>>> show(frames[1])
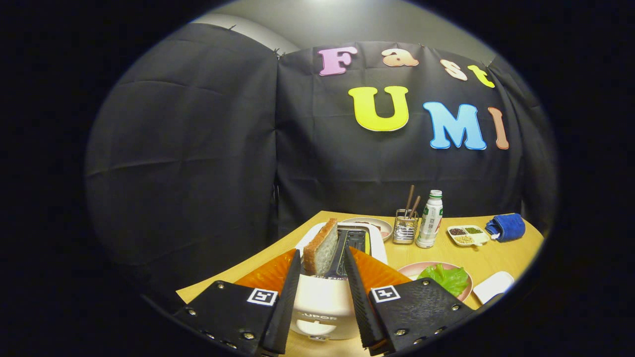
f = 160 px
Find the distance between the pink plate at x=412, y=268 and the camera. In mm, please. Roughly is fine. Around 286 mm.
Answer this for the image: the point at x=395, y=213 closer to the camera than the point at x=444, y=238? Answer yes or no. no
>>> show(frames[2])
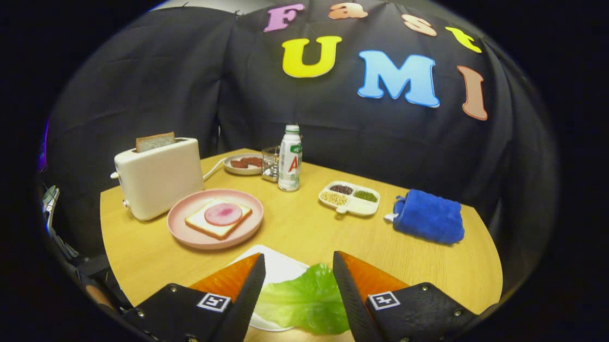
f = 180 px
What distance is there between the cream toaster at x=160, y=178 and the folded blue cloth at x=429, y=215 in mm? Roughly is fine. About 609 mm, straight-line.
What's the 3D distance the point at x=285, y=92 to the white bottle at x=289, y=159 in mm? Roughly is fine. About 516 mm apart.
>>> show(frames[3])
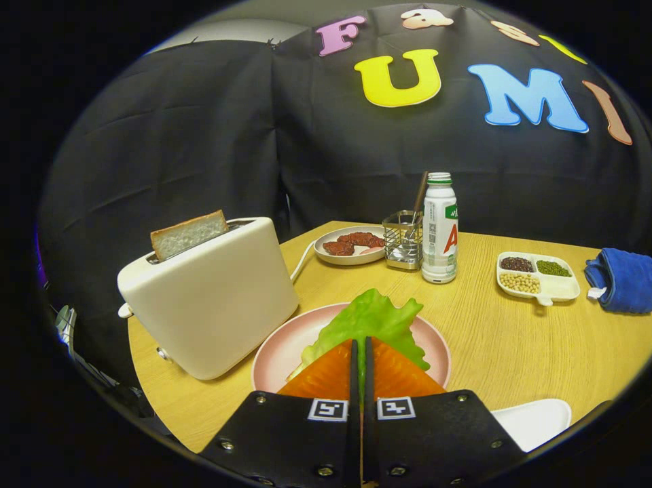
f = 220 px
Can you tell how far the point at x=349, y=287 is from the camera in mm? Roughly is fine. Estimated at 383 mm.
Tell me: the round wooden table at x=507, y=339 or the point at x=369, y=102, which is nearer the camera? The round wooden table at x=507, y=339, it seems.
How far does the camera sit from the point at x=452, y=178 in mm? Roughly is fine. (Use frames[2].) That's 558 mm.
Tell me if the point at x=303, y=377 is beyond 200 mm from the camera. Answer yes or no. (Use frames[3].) no
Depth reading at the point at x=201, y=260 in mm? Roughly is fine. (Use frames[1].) Maybe 507 mm.
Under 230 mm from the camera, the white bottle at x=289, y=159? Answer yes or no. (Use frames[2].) no
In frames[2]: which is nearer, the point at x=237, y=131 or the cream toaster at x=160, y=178 That's the cream toaster at x=160, y=178.
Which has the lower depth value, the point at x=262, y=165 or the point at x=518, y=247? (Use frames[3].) I'd say the point at x=518, y=247.
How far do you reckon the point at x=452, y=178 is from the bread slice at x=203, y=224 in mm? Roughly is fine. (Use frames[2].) roughly 868 mm
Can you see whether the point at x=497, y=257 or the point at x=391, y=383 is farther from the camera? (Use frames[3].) It would be the point at x=497, y=257.
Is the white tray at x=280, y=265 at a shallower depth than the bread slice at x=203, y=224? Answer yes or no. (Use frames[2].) yes
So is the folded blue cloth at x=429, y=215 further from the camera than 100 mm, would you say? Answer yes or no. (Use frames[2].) yes
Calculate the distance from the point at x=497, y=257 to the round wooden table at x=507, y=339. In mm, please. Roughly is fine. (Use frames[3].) The distance is about 252 mm.
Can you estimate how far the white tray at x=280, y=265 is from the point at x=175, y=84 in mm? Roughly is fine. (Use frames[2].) Looks like 1123 mm.
